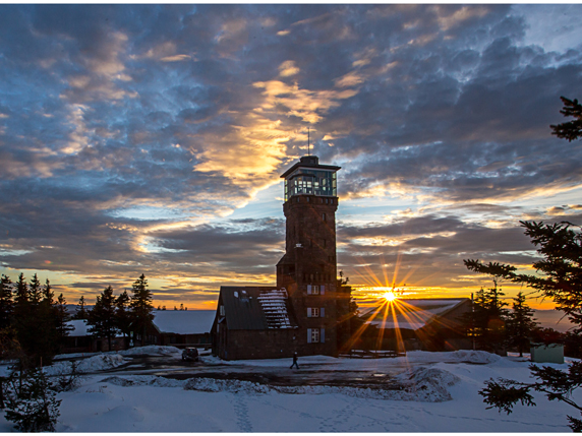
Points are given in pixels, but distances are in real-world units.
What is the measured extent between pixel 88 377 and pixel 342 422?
73.8ft

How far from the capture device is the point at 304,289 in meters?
50.5

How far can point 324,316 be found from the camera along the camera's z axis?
50.5 m

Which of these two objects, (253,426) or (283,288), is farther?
(283,288)

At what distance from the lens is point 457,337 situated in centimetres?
5655

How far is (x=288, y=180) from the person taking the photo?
182 feet

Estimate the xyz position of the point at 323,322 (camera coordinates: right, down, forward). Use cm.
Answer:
(366, 1183, 5032)

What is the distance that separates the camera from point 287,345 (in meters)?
48.5

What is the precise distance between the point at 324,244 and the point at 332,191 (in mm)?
6604

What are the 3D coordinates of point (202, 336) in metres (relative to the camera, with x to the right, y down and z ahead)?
(-13.71, 18.65, 70.73)

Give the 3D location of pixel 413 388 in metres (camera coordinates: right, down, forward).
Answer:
(7.91, 11.01, 28.44)

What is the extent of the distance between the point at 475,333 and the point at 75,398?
44309 mm

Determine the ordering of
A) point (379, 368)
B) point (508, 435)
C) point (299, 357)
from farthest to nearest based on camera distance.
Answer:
point (299, 357), point (379, 368), point (508, 435)

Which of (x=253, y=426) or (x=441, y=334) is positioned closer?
(x=253, y=426)

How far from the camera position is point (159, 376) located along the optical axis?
3356 centimetres

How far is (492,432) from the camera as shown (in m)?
19.5

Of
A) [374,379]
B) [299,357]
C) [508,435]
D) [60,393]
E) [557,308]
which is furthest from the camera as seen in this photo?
[299,357]

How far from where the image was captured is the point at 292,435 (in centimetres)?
1548

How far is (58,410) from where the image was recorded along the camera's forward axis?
1920 cm

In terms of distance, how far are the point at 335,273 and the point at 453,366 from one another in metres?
20.0

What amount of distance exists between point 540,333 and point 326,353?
75.6ft

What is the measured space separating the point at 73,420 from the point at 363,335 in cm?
4493

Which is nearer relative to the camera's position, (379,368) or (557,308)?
(557,308)
